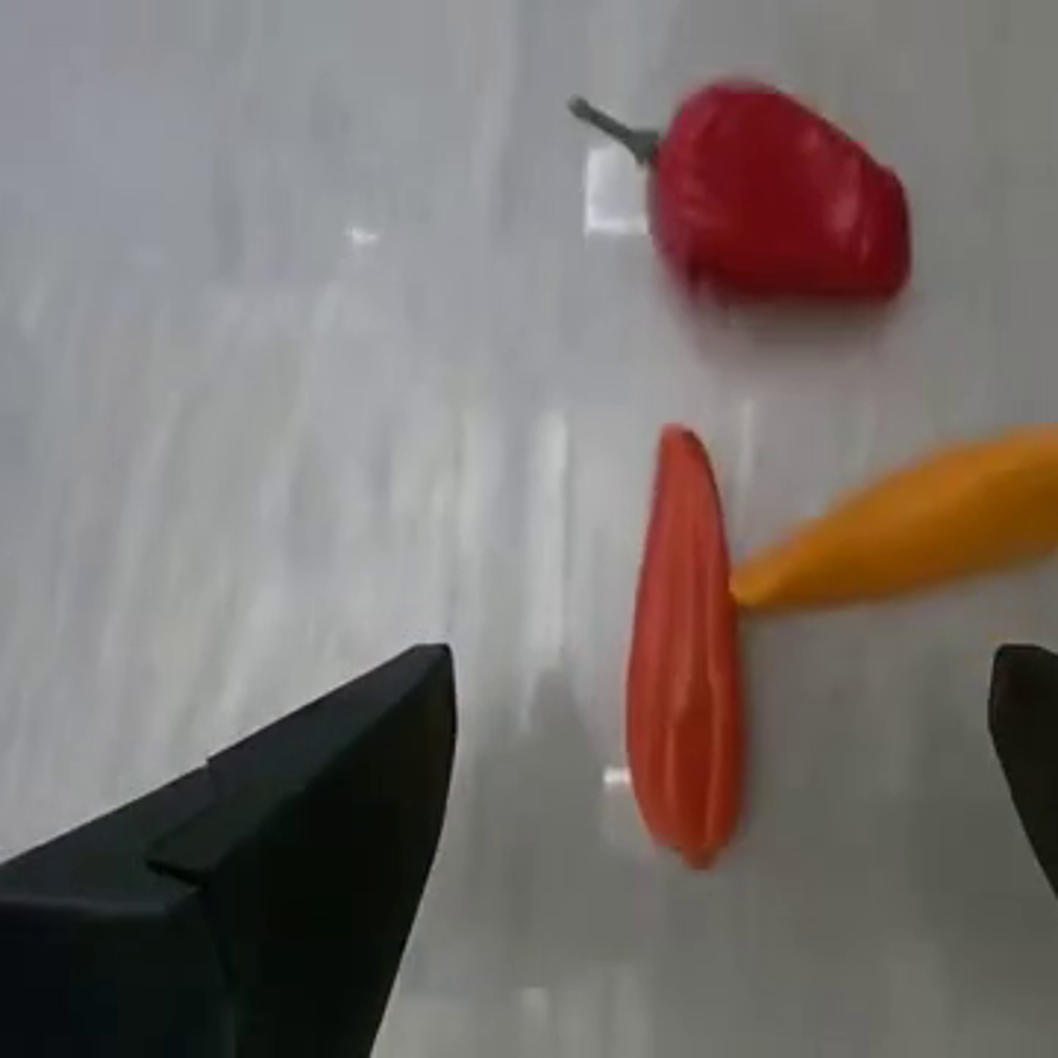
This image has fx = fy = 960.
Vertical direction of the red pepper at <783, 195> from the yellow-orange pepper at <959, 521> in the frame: up
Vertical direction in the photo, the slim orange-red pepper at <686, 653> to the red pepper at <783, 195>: up.
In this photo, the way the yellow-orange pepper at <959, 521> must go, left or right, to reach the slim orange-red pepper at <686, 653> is left.
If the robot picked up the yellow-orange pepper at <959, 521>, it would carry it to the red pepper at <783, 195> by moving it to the left in the frame.
